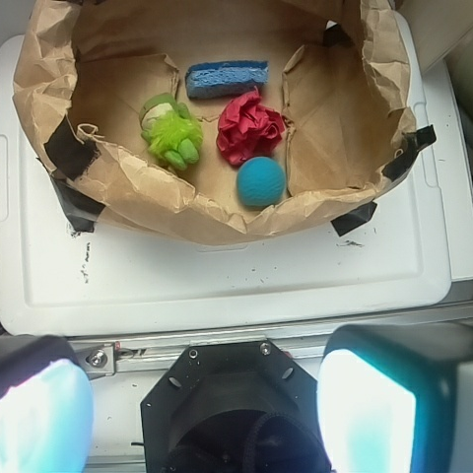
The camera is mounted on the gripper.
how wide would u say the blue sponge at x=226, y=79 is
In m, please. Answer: 0.027 m
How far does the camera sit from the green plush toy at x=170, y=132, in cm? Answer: 25.2 cm
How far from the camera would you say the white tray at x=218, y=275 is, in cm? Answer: 28.9 cm
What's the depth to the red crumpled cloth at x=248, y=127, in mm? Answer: 255 mm
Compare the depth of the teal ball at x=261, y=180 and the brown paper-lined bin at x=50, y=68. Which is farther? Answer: the teal ball
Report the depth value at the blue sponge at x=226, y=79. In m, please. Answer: 0.272 m
